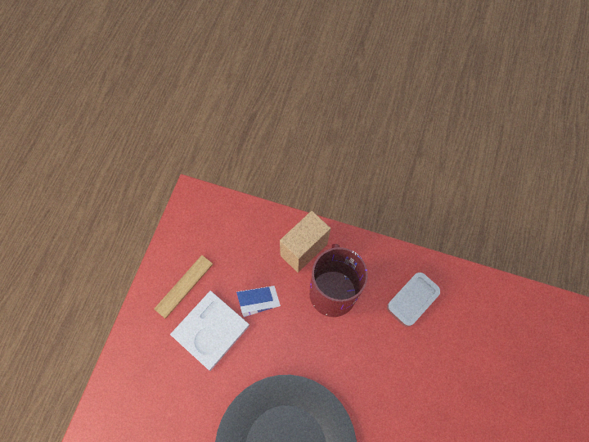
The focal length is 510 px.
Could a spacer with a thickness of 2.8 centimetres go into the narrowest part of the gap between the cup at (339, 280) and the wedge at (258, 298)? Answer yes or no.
yes
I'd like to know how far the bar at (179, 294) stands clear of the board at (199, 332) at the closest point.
approx. 3.0 centimetres
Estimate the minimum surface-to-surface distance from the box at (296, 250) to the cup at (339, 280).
approx. 2.9 centimetres
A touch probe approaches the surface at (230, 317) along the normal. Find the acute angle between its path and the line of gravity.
approx. 0 deg
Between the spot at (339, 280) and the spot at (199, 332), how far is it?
approx. 27.6 centimetres
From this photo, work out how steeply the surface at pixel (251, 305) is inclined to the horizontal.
approx. 29 deg
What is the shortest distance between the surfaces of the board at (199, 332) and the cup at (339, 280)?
approx. 12.1 centimetres
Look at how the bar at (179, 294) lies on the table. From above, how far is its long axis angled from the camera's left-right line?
approx. 52 deg
